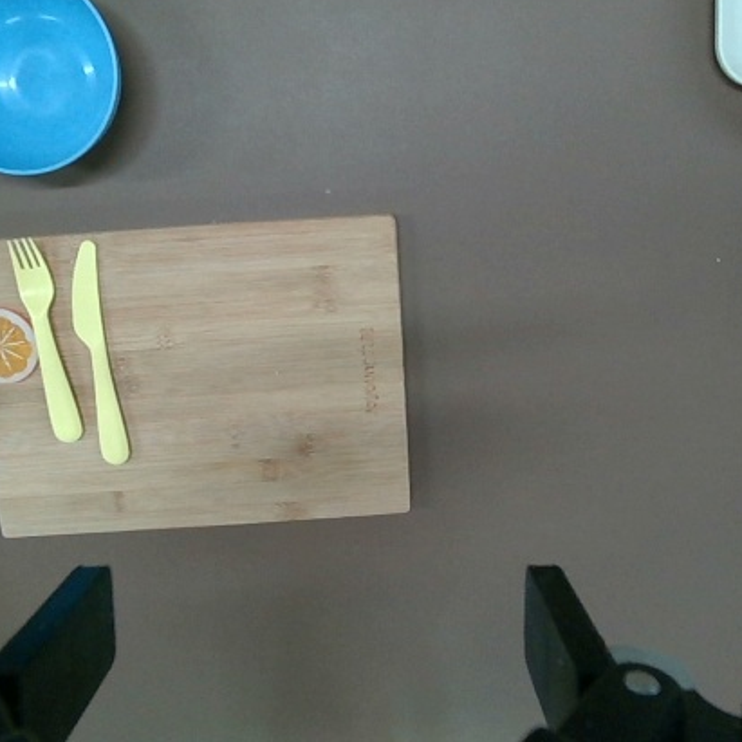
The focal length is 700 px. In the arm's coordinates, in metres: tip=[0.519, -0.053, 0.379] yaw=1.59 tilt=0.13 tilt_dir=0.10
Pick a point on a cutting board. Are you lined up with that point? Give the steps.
Cutting board: pixel (257, 336)
Spot straight below the gripper: (345, 290)
Offset right in the image: about -0.068 m
Offset up in the image: about -0.034 m
Image right, in the arm's axes = (cos(yaw), sin(yaw)) = (cos(1.59), sin(1.59)) = (-0.019, 1.000)
Image up, in the arm's axes = (-sin(yaw), cos(yaw)) = (-1.000, -0.019)
Move = offset right * image right + offset up * image up = -0.068 * (-0.019, 1.000) + (-0.034) * (-1.000, -0.019) = (0.035, -0.067) m
Target = tip + move = (0.519, -0.053) + (0.035, -0.067) = (0.554, -0.120) m
Distance to move = sqrt(0.035^2 + (-0.067)^2) = 0.076 m
Lined up (within 0.02 m)? 0.076 >= 0.02, so no
